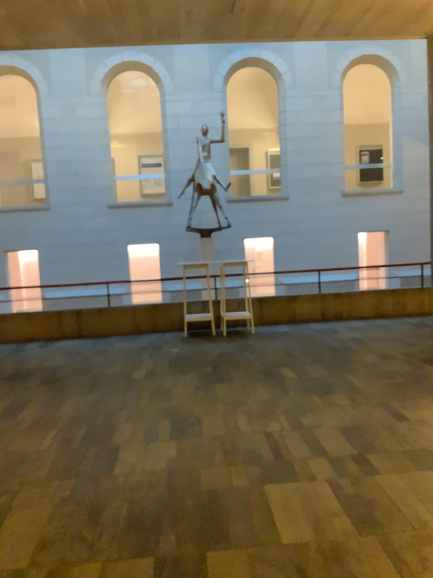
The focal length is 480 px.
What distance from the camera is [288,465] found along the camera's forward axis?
3.25 metres

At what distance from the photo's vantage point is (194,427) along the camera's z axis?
156 inches

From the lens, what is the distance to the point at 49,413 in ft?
14.5

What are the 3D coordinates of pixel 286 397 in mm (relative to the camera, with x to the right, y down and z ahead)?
(668, 1079, 4551)

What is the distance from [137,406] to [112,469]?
121cm

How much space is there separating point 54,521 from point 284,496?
1.32 metres

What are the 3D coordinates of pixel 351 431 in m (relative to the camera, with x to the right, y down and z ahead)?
(1.06, 1.15, 3.74)

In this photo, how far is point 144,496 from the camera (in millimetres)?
2924

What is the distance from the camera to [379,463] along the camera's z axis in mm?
3227

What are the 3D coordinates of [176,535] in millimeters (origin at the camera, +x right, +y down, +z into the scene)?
(-209, 1331, 2551)

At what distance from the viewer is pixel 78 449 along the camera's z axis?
3633mm

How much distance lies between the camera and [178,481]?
3094mm

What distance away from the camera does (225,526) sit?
2.61 meters

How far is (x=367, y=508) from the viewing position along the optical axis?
2711 mm
